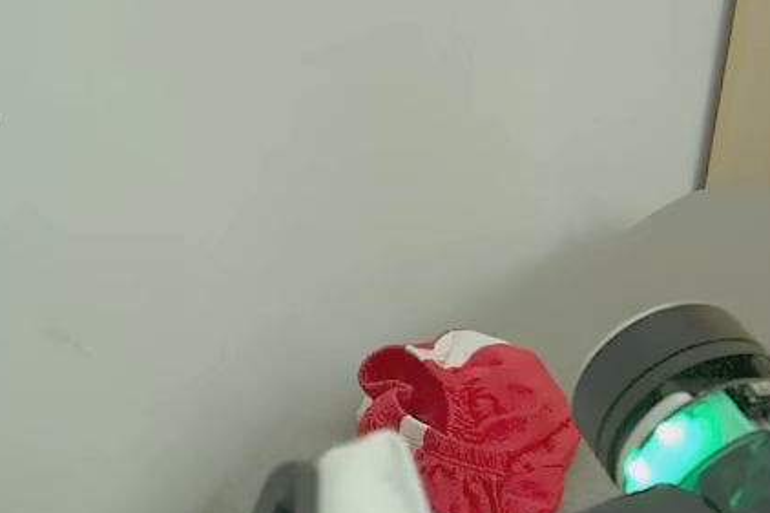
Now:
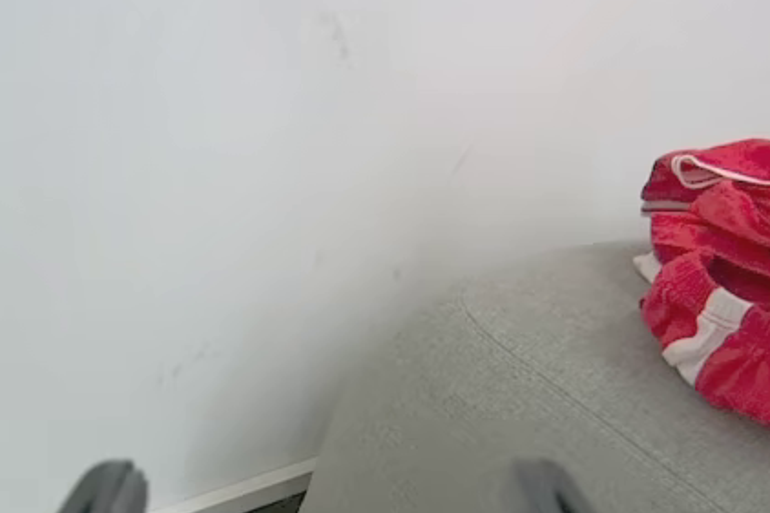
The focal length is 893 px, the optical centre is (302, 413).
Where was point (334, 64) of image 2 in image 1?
[77, 355]
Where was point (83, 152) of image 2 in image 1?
out of view
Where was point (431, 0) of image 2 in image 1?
[137, 278]
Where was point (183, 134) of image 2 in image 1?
out of view
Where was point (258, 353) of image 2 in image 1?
out of view
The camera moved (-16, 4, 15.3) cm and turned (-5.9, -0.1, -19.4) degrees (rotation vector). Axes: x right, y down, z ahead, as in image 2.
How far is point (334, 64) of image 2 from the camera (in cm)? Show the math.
Match in image 1: (77, 355)
Lens distortion: small
With the camera's turn undone = (77, 355) rotated by (5.9, 0.1, 19.4) degrees = (123, 191)
Parallax in x = 123 - 334 = -211 px
Pixels from centre = 123 - 302 = -179 px
Depth = (focal length · move right - pixels from centre · move ahead) / parallax = (893 · (-16) - (-179) · 15.3) / (-211) = (-14288 - (-2738.7)) / (-211) = -11549.3 / (-211) = 54.7 cm
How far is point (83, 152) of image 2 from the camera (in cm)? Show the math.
Match in image 1: out of view, so can't triangulate
Estimated depth ≈ 47.4 cm
